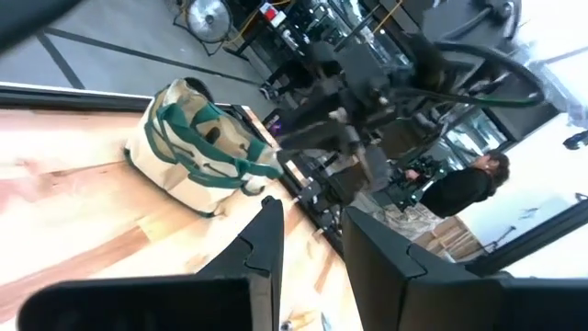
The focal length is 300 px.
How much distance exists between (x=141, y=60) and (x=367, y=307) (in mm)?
2763

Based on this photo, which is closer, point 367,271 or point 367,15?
point 367,271

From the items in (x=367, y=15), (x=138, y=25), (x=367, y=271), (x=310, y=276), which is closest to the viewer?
(x=367, y=271)

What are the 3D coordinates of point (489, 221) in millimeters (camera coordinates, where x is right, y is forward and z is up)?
(2718, 4151, -740)

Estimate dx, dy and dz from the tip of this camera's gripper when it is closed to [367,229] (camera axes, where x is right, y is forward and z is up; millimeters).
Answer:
(10, -24, 2)

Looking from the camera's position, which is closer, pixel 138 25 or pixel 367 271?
pixel 367 271

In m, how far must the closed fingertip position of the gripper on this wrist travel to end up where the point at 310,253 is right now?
0.608

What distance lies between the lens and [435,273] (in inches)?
2.45

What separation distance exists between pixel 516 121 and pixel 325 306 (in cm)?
476.6

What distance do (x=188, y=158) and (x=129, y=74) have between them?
212.2cm

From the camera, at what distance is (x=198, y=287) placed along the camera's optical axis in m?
0.034

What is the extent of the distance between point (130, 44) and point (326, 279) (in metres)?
2.550

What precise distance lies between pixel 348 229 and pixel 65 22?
2.585 m

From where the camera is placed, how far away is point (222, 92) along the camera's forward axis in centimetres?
325.6

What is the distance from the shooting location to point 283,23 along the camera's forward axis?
4.197m

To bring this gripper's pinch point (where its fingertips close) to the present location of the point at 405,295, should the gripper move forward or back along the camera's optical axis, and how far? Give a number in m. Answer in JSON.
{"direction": "back", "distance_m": 0.048}

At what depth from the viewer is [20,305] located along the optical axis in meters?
0.033

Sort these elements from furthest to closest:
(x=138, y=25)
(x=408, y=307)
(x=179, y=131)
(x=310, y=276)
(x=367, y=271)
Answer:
(x=138, y=25)
(x=310, y=276)
(x=179, y=131)
(x=367, y=271)
(x=408, y=307)

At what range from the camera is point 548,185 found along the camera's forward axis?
3.801 m

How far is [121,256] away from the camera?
1.123 ft

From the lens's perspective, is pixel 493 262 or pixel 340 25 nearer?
pixel 493 262

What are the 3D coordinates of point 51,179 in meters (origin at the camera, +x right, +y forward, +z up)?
(-0.280, 0.338, -0.013)

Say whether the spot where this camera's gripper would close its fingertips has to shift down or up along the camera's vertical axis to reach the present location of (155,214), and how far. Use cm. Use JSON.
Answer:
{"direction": "down", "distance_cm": 4.6}

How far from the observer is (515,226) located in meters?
3.972

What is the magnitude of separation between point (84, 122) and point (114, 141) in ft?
0.148

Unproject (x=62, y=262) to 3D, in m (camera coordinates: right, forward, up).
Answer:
(-0.232, 0.292, -0.093)

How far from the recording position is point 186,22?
341.3cm
